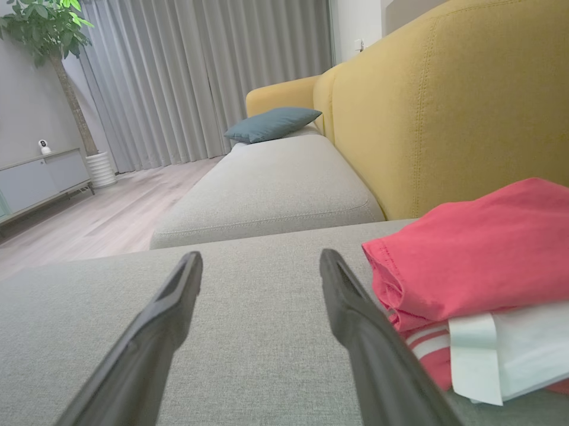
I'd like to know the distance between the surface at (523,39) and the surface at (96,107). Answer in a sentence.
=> The distance is about 442.6cm.
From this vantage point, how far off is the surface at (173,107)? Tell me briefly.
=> About 369.6cm from the camera.
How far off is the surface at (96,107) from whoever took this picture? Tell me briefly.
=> 368.9cm from the camera.
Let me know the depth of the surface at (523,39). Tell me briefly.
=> 46.5cm, roughly.
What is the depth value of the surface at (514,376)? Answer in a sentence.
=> The surface at (514,376) sits about 17.4cm away.
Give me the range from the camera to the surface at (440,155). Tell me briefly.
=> Maybe 53.5cm.
